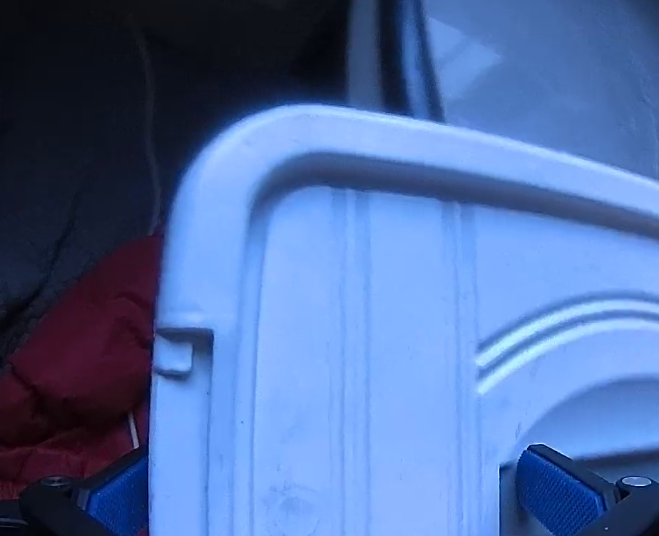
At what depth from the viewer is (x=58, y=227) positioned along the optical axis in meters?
0.38

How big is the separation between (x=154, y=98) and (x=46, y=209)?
15.7 centimetres

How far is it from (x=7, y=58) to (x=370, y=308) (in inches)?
16.44

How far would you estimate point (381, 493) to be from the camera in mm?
114

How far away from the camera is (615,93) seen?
253 millimetres

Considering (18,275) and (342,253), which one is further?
(18,275)

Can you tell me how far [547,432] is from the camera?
0.13 metres

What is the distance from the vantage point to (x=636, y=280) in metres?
0.16

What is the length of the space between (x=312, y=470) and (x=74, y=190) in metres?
0.37

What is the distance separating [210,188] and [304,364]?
0.142 feet

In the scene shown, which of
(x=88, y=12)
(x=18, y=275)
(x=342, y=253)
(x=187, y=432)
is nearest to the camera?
(x=187, y=432)

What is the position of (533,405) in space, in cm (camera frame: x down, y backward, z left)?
(3.6, -13.3, -5.5)

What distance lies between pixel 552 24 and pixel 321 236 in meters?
0.20

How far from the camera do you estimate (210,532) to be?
0.10m

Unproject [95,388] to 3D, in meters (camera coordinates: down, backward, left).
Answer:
(0.070, -0.298, 0.142)

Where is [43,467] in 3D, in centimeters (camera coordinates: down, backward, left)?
(11.1, -26.4, 16.7)

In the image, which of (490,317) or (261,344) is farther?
(490,317)

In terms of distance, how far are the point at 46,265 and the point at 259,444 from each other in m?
0.33

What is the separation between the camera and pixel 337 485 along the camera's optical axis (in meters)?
0.11

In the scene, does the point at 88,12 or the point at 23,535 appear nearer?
the point at 23,535

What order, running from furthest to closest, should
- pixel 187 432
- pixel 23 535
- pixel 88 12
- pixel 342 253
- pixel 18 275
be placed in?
pixel 88 12, pixel 18 275, pixel 342 253, pixel 187 432, pixel 23 535

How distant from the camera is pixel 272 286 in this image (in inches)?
4.67

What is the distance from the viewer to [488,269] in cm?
13.8
